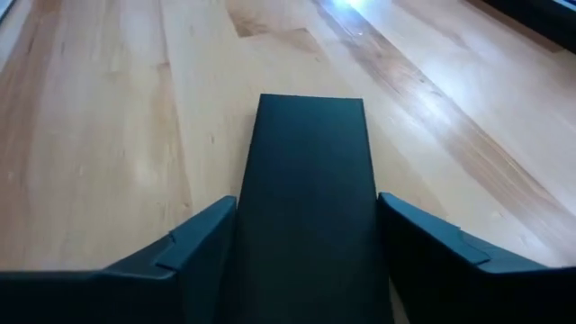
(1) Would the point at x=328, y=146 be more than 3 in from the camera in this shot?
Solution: yes
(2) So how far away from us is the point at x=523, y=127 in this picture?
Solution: Maybe 14.3 cm.
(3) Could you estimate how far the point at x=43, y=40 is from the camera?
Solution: It's roughly 18.2 cm from the lens.
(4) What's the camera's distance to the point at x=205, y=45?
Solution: The point at x=205, y=45 sits about 18.1 cm away.
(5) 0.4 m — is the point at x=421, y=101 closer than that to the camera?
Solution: yes
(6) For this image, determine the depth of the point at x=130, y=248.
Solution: Its depth is about 10.8 cm.
